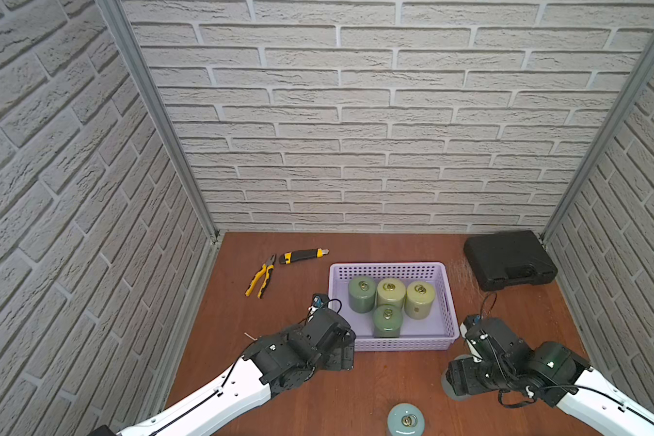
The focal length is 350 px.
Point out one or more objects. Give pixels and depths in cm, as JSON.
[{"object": "blue-grey tea canister", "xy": [406, 422], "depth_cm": 74.7}, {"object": "black plastic tool case", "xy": [497, 261], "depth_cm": 108.1}, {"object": "yellow black utility knife", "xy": [288, 258], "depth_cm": 113.6}, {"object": "yellow black pliers", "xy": [267, 268], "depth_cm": 110.9}]
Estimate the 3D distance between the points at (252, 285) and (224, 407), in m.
0.645
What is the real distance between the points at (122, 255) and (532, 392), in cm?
87.0
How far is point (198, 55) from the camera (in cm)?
82.7
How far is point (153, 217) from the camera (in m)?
0.921
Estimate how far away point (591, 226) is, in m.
1.039
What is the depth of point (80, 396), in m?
0.689
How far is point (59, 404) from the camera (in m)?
0.640
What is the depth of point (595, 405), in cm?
46.6
